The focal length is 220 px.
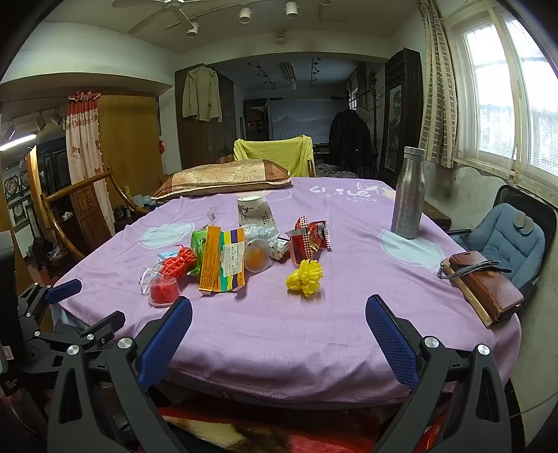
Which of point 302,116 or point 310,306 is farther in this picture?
point 302,116

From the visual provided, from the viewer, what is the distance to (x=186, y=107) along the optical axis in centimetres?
208.7

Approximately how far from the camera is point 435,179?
1427mm

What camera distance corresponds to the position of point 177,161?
2537 mm

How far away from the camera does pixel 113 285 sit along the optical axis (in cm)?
30.6

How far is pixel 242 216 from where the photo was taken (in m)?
0.406

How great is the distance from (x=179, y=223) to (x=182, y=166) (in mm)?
2411

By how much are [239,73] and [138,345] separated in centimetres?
419.9

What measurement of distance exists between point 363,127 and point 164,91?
261.9cm

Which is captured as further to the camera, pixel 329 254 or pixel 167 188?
pixel 167 188

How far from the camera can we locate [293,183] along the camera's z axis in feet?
3.063

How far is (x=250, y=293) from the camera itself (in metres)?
0.309

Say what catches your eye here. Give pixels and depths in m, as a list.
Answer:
- purple tablecloth (279, 331): 0.236 m

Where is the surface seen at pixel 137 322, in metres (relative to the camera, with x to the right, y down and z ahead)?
(-0.197, 0.117, 0.229)

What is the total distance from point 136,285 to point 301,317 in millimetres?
292

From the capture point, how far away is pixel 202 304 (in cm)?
27.8

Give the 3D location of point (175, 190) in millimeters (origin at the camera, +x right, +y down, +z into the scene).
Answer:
(-447, -196, 818)
